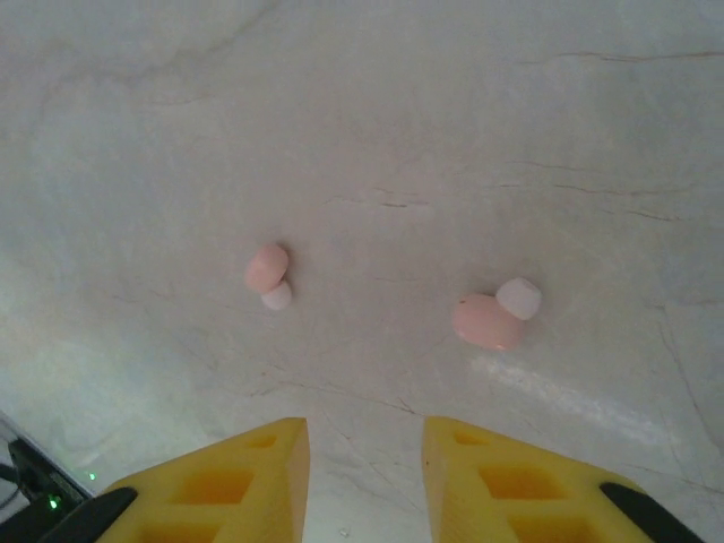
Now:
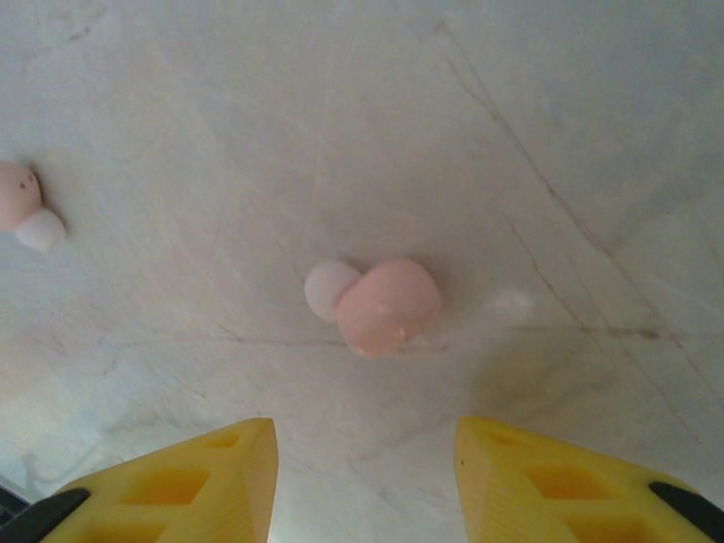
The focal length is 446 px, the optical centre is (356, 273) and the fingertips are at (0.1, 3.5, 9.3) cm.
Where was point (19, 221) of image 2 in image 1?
[269, 289]
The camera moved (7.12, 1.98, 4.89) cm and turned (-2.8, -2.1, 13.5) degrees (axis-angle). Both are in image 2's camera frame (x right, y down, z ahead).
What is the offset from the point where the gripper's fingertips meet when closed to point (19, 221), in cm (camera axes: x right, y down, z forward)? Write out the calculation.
Same point in image 1: (269, 289)
Lens distortion: small
With the camera's turn undone = (269, 289) rotated by (2.8, 2.1, -13.5) degrees = (289, 285)
Shift in x = 289 - 19 = 270 px
Pixels from centre = 289 - 356 = -67 px
Depth = (focal length × move right - pixels from centre × move ahead) / shift = (446 × 7.12 - (-67) × 4.89) / 270 = (3175.52 - (-327.63)) / 270 = 3503.15 / 270 = 13.0 cm
Right of the camera ≈ -10.0 cm
Down from the camera ≈ -1.5 cm
From the fingertips = (right, down, depth) - fingertips = (-10.0, -1.5, 13.0) - (0.1, 3.5, 9.3) = (-10.1, -5.0, 3.7) cm
Would the fingertips close on that exact spot? no
